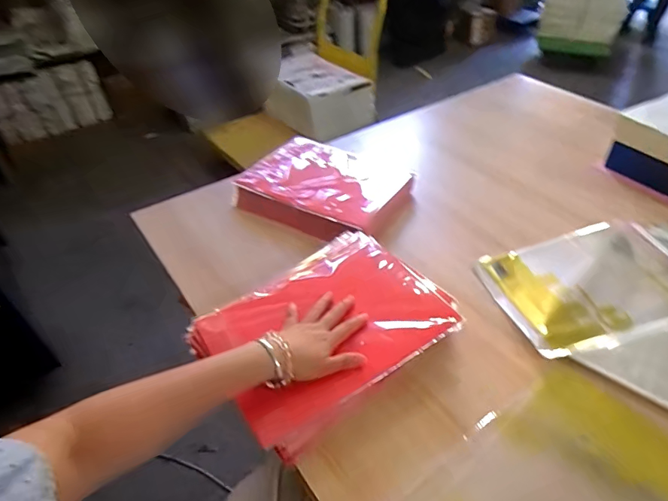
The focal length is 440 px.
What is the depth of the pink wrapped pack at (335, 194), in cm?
88.9
